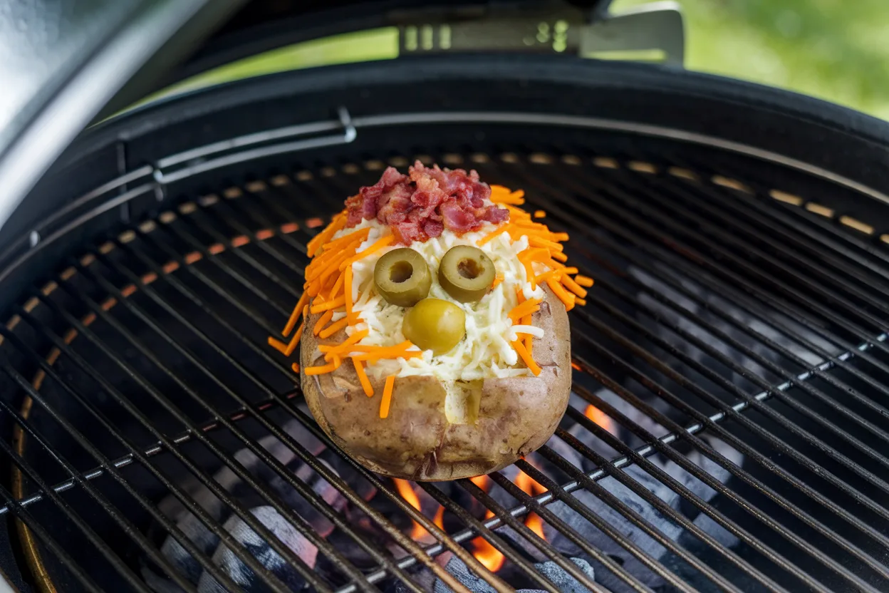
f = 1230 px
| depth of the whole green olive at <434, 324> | 41.3 cm |
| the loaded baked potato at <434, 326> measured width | 10.3 cm |
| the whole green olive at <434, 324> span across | 2.2 cm |
